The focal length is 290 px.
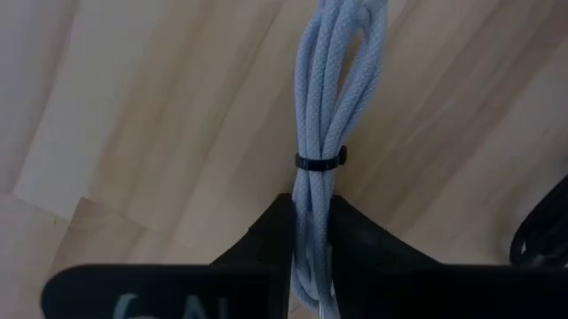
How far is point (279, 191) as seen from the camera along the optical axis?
0.102 m

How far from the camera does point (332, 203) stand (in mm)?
97

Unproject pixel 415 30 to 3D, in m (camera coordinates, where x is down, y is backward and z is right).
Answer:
(-0.040, -0.087, 0.040)

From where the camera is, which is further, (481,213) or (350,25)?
(481,213)

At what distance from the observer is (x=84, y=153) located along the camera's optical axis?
0.096 m

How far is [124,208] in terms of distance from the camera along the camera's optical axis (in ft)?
0.335

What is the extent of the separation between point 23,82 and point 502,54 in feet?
0.495

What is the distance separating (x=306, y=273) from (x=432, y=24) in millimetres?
89

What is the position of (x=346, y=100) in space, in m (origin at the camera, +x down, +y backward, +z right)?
(-0.018, -0.086, 0.018)

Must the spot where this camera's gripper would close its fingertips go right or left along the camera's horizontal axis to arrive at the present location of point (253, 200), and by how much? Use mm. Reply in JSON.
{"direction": "left", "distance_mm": 22}

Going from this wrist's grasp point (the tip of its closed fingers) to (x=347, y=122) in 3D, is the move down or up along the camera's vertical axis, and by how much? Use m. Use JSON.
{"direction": "up", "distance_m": 0.031}

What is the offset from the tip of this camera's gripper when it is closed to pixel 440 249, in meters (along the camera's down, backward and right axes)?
(0.015, 0.000, 0.049)

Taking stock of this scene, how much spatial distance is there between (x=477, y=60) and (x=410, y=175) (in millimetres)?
42

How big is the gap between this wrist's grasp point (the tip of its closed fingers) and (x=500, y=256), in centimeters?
7.6

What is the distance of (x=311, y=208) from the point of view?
93 mm

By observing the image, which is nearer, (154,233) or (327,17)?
(327,17)

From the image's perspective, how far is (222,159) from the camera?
0.098 metres

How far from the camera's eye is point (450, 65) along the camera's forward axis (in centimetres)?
9.0

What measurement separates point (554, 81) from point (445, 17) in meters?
0.043

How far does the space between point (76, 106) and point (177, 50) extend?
38mm

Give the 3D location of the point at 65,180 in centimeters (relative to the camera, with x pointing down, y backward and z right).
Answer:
(0.6, -9.8, -7.7)

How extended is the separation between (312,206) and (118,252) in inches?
2.98

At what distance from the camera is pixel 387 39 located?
88mm

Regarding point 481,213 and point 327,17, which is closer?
point 327,17

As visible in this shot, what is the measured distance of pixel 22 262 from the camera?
0.107 meters
